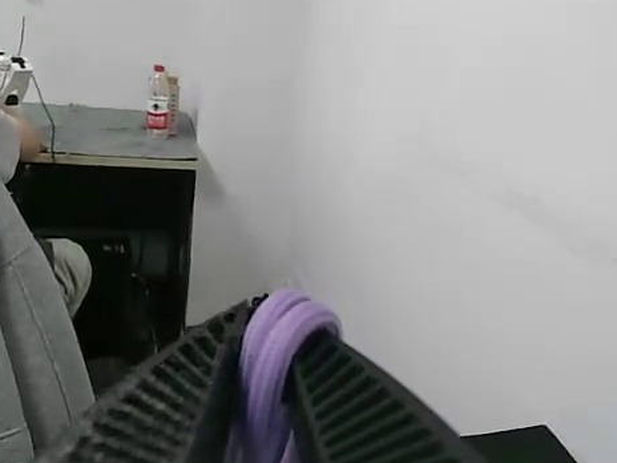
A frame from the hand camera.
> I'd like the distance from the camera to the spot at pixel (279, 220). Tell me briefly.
Approximately 6.7 feet.
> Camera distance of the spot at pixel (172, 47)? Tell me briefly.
Looks like 6.7 feet.
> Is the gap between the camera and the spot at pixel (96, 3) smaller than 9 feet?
Yes.
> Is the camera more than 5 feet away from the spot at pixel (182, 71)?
Yes.
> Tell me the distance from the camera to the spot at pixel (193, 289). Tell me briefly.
6.9 feet, roughly.
